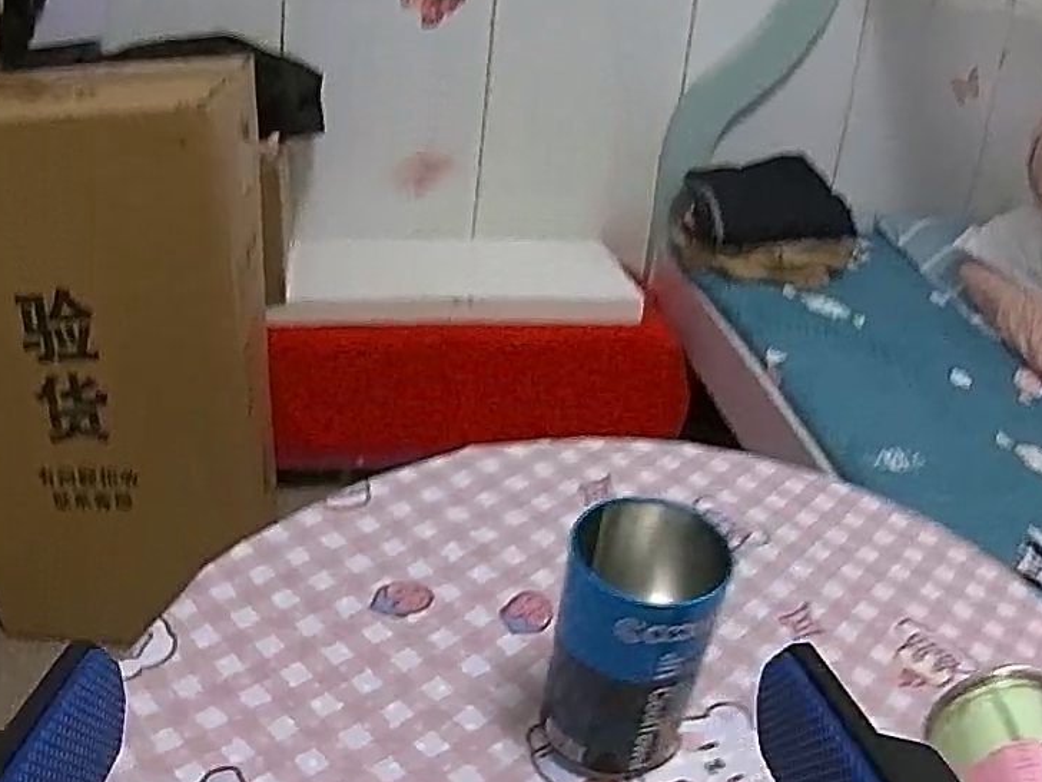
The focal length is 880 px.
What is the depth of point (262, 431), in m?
1.335
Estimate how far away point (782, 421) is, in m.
1.251
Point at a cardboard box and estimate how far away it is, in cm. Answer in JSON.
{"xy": [78, 216], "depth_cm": 95.1}
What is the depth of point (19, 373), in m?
1.060
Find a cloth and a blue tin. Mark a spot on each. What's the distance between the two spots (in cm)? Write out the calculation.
Cloth: at (777, 198), depth ≈ 155.0 cm
Blue tin: at (650, 566), depth ≈ 34.4 cm
Difference across the image ≈ 72.7 cm
Depth difference = 155.0 − 34.4 = 120.6 cm
Distance = √(difference across the image² + depth difference²) = √(72.7² + 120.6²) = 140.8 cm
